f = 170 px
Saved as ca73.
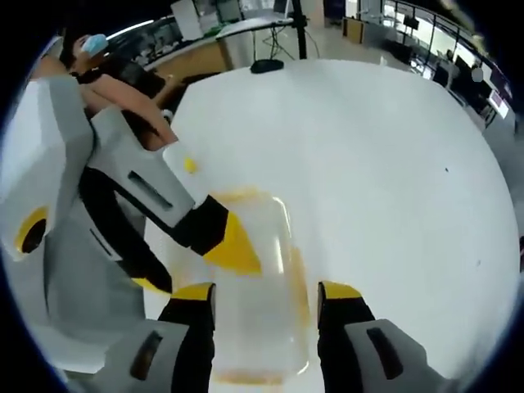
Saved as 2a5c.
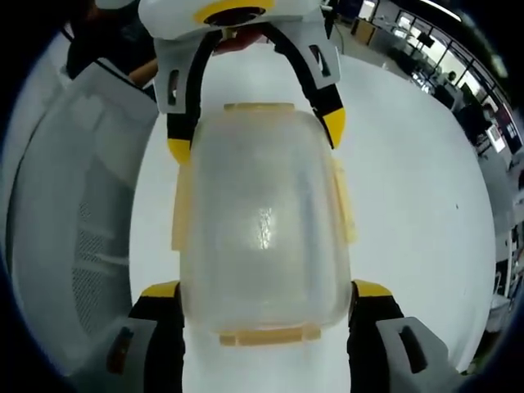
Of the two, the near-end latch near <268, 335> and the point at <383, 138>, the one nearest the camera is the near-end latch near <268, 335>.
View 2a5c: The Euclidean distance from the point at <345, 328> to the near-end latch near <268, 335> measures 11.0 centimetres.
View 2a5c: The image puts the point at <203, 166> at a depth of 13.1 centimetres.
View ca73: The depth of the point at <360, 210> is 20.7 centimetres.
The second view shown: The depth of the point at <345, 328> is 14.1 centimetres.
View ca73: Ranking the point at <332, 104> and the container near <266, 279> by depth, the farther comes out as the point at <332, 104>.
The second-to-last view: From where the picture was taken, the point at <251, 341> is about 16.0 centimetres away.
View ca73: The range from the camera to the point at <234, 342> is 16.1 centimetres.
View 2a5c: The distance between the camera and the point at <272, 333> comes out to 9.7 centimetres.
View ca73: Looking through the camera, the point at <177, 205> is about 6.5 centimetres away.
